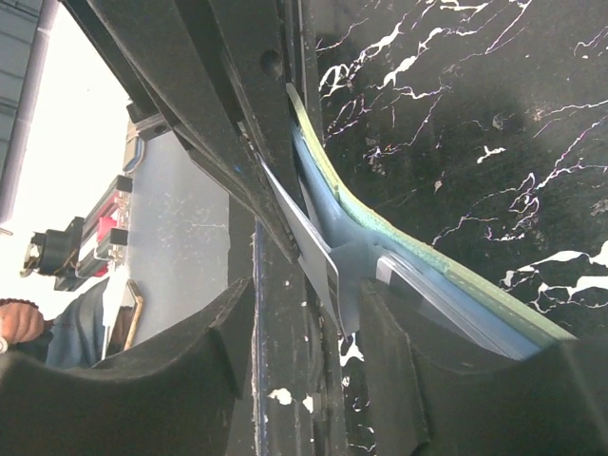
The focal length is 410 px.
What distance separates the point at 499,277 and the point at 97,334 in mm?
1049

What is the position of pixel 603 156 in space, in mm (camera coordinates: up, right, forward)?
(32, 134, 180)

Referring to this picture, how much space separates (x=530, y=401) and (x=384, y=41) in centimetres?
31.5

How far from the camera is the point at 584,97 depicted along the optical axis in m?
0.191

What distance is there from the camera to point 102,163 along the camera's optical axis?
1.018 m

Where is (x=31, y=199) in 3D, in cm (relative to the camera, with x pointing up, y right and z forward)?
(13.7, -133.8, 203.3)

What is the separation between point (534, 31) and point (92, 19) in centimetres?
21.2

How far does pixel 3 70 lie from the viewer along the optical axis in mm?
2138

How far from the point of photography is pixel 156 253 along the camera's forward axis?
619 millimetres

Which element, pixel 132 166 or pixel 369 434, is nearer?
pixel 369 434

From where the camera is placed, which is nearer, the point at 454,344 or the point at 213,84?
the point at 454,344

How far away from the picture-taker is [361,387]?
26.3 cm

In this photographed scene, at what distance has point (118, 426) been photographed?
0.175 feet

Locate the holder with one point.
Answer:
[440,258]

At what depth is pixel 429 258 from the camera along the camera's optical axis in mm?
120

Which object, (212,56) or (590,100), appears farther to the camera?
(590,100)

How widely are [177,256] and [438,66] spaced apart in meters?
0.410

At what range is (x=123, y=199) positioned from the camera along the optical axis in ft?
2.677
